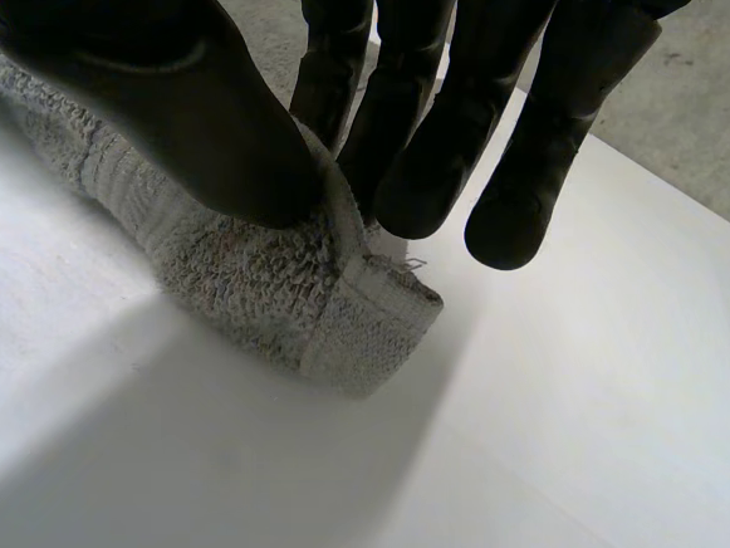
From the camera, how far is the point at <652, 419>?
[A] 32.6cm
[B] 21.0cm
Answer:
B
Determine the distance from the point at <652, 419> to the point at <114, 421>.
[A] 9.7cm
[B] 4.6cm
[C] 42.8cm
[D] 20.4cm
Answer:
D
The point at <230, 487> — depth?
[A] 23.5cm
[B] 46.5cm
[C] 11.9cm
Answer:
C
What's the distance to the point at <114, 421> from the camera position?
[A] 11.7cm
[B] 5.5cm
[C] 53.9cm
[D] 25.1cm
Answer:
A
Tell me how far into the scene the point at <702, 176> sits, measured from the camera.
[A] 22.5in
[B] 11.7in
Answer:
A
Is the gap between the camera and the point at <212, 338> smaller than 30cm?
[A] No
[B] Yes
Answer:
B
